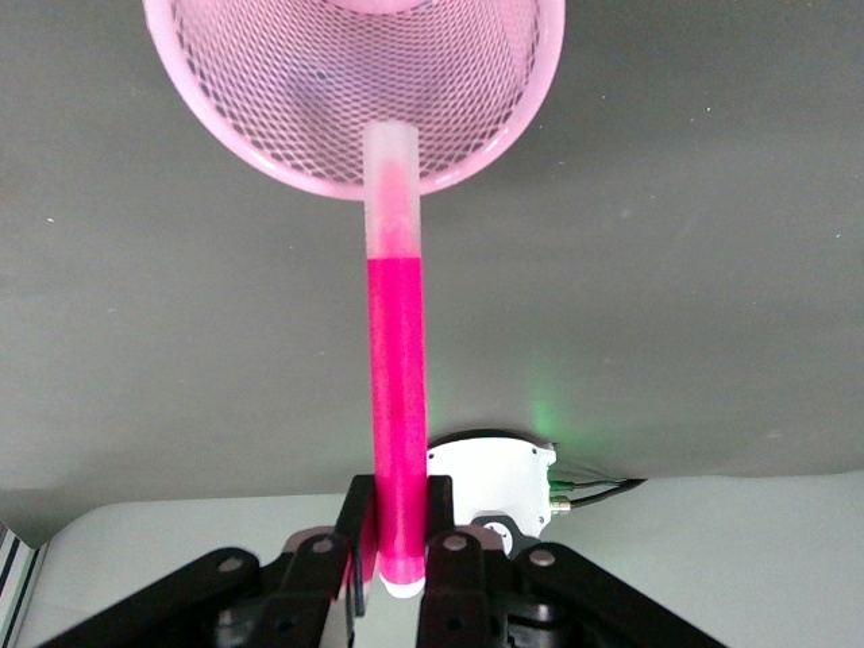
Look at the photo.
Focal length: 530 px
Compare the depth of the pink cup @ (355, 81) and the pink marker @ (396, 351); which is closer to the camera?
The pink marker

What's the actual width across the pink marker @ (396, 351)?
About 1.5 cm

Estimate, in the real 3D scene, the distance from the pink cup @ (355, 81) to the pink marker @ (396, 351).
About 9.9 cm

What's the real length of the pink marker @ (396, 351), longest dimension?
About 12.7 cm

